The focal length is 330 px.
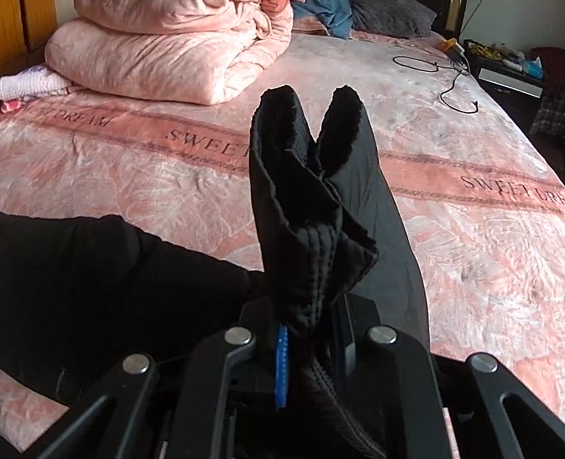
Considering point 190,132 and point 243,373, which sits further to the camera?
point 190,132

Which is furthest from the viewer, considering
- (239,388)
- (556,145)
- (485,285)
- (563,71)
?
(556,145)

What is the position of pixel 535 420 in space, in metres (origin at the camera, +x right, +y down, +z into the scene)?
(0.052, 0.043, 0.046)

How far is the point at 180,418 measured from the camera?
56 mm

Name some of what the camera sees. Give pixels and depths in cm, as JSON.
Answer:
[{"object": "bed", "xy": [494, 248], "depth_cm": 44.8}, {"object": "black cargo pants", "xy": [328, 216], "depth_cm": 10.3}]

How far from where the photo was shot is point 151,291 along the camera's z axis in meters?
0.346

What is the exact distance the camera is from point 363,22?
4.222 ft

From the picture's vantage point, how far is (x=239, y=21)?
73.5 centimetres

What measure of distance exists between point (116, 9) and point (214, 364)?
0.898 metres

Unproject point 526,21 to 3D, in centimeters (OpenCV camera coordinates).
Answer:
(150.1, -125.0, 131.0)

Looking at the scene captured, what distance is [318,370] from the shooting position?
100 mm

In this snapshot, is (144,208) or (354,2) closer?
(144,208)

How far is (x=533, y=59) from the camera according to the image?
4.343 ft

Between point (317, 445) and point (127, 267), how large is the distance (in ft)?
0.928

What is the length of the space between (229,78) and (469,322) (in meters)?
0.717

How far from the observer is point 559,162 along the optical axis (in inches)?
47.00

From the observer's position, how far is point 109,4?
622mm

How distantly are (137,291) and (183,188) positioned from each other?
0.218 meters
